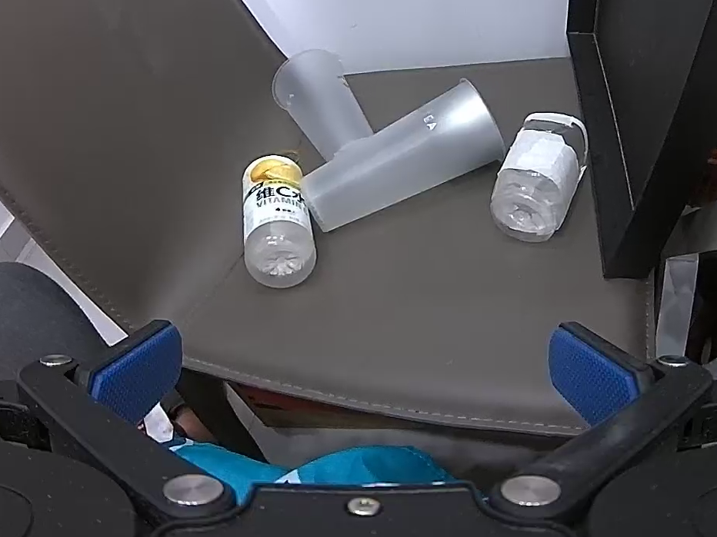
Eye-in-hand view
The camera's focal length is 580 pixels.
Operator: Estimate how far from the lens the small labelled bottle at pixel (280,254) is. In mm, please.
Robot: Close to 474 millimeters.
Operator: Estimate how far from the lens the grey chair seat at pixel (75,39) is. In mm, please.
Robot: Close to 462 millimeters.
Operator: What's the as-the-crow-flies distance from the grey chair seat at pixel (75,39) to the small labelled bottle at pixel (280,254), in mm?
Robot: Roughly 272 millimeters.
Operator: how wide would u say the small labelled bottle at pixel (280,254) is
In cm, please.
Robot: Somewhere near 5.6 centimeters.
